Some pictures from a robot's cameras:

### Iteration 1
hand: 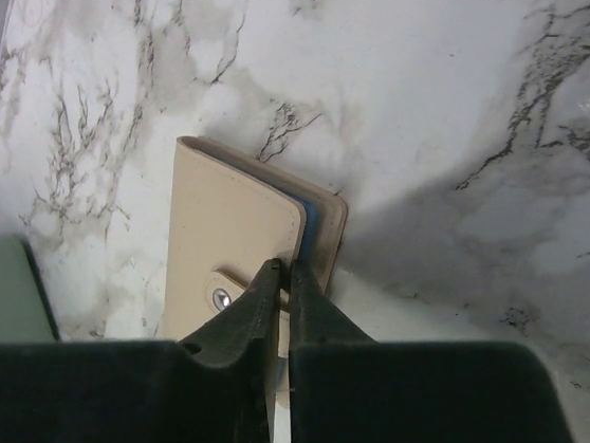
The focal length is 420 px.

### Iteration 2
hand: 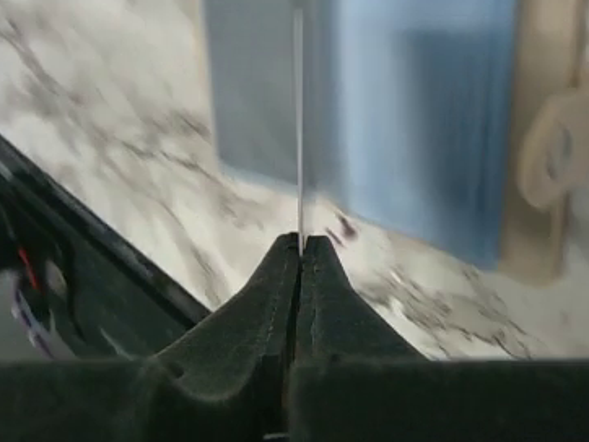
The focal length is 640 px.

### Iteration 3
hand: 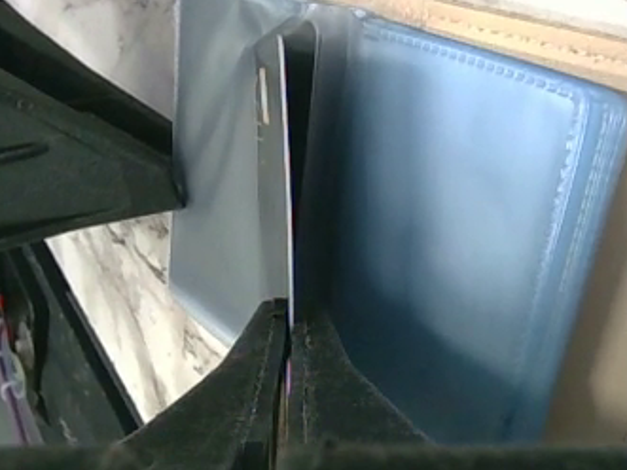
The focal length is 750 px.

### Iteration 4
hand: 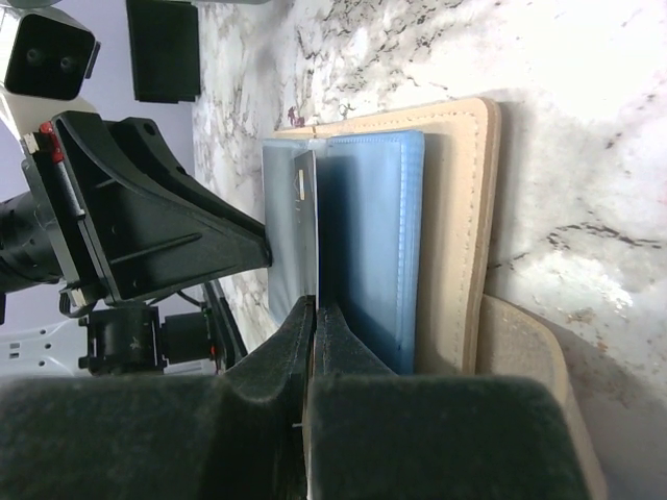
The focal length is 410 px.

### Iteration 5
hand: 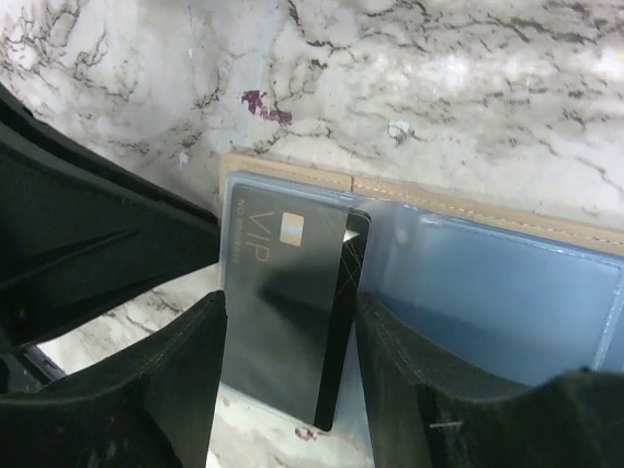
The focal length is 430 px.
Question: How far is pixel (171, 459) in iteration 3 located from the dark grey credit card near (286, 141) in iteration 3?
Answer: 3.3 inches.

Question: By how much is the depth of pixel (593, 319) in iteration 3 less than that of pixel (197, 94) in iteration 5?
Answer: 2.8 inches.

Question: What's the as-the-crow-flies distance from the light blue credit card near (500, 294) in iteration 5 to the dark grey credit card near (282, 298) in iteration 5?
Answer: 2.9 inches.

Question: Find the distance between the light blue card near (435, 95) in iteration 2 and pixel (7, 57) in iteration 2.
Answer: 14.6 inches.

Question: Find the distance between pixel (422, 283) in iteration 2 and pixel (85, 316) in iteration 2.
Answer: 13.3 inches.

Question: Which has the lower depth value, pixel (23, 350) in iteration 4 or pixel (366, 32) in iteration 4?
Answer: Pixel (366, 32) in iteration 4.

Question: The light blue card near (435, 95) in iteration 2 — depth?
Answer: 7.0 inches.

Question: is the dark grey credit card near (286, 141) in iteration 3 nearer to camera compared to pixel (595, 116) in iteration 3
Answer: No.

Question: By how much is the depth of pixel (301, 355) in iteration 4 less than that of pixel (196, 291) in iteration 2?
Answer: 10.1 inches.

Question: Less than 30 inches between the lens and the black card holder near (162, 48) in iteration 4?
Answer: Yes.

